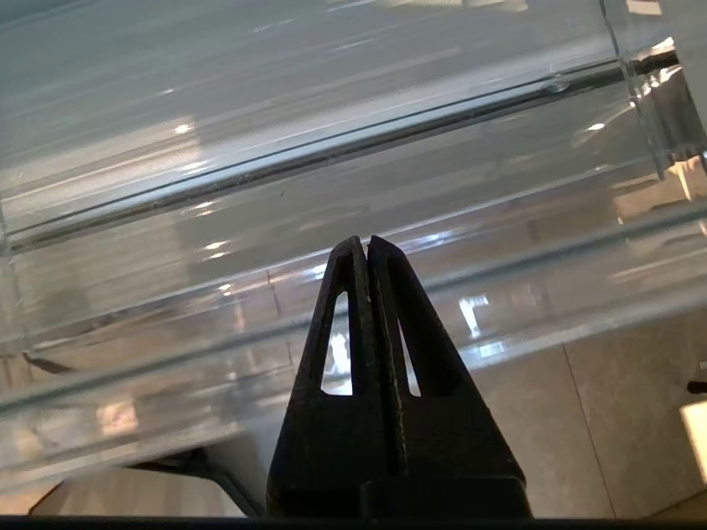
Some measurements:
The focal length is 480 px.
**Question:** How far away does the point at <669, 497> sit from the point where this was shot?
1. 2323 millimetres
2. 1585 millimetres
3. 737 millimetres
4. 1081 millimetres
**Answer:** 4

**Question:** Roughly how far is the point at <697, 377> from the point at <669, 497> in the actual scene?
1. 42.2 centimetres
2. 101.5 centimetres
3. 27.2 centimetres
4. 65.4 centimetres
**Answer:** 3

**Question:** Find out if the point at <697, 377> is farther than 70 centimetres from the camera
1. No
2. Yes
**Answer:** 2

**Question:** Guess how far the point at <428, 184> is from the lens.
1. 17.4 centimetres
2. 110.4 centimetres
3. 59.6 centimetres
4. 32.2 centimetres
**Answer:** 4

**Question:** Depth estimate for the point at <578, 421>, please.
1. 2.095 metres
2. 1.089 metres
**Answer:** 2

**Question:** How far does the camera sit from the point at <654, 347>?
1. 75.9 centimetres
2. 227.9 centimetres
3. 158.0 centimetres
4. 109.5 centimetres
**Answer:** 4

